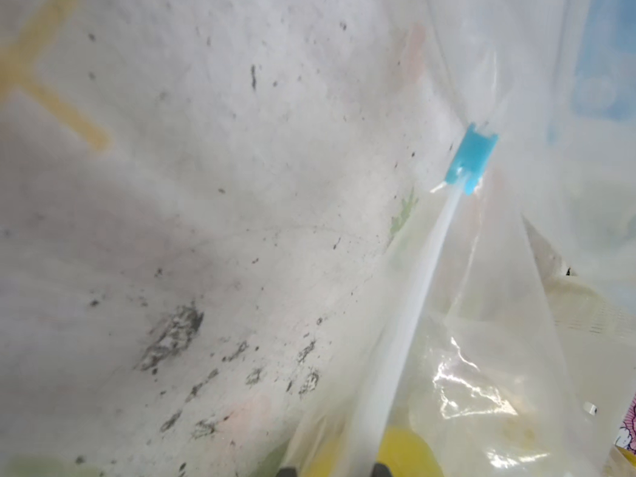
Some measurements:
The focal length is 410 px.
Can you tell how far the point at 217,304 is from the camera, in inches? 4.2 inches
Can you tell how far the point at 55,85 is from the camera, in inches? 2.7 inches
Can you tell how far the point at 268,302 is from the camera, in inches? 4.8 inches
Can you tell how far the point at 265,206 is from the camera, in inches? 4.3 inches
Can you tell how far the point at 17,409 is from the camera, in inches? 3.0 inches
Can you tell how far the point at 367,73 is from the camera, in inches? 4.9 inches
